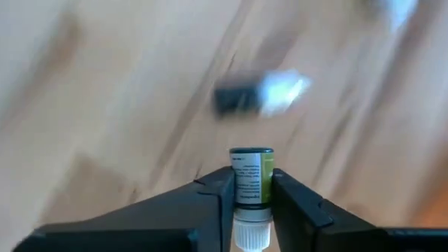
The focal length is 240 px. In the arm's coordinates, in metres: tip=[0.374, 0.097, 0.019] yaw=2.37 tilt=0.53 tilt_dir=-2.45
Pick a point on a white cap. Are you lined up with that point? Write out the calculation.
White cap: pixel (252, 230)
Going straight down, the gripper lands at: (255, 177)
Gap right in the image: about -0.003 m
Gap up in the image: about -0.021 m
Image right, in the arm's axes = (cos(yaw), sin(yaw)) = (cos(2.37), sin(2.37)) = (-0.717, 0.697)
Image up, in the arm's axes = (-sin(yaw), cos(yaw)) = (-0.697, -0.717)
Move = gap right * image right + gap up * image up = -0.003 * (-0.717, 0.697) + (-0.021) * (-0.697, -0.717) = (0.017, 0.013) m
New position = tip + move = (0.374, 0.097) + (0.017, 0.013) = (0.391, 0.110) m
Distance to move = sqrt(0.017^2 + 0.013^2) = 0.021 m
Lined up (within 0.02 m)? 0.021 >= 0.02, so no
